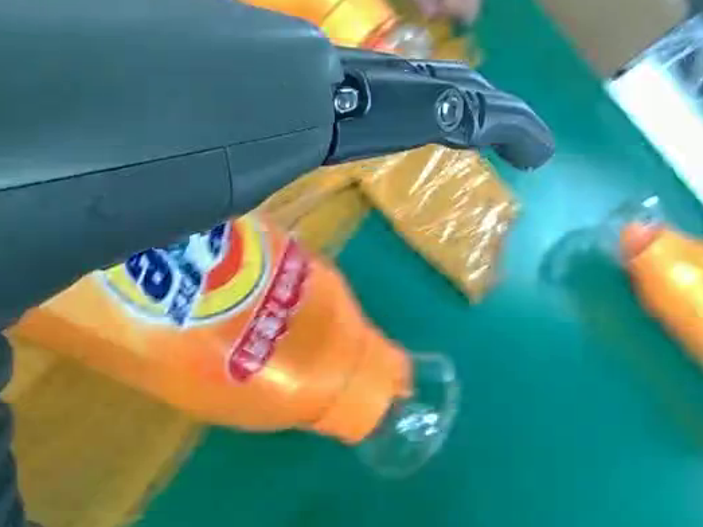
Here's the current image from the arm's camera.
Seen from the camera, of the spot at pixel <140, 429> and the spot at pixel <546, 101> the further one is the spot at pixel <546, 101>.
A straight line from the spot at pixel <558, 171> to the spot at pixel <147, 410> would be 42.1 cm long.
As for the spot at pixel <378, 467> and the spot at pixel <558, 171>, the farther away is the spot at pixel <558, 171>.
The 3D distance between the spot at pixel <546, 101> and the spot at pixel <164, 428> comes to 47.7 cm.
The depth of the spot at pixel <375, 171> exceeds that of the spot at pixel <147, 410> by 12.5 cm.
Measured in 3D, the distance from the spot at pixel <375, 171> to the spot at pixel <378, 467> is 18.7 cm.
